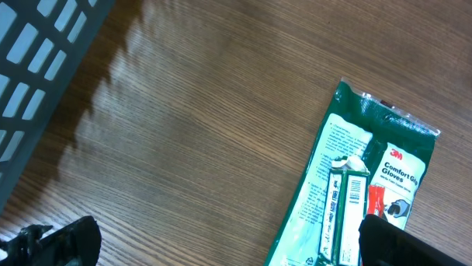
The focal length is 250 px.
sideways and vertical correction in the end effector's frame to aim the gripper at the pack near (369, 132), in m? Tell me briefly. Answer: Move 0.151 metres to the right and 0.041 metres down.
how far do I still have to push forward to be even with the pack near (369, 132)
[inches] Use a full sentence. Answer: Along the gripper's pointing direction, the pack near (369, 132) lies ahead of the fingertips by 7.1 inches.
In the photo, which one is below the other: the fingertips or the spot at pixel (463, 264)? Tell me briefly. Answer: In the photo, the spot at pixel (463, 264) is below the fingertips.
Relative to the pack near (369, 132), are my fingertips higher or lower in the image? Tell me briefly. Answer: In the image, the fingertips appear lower than the pack near (369, 132).
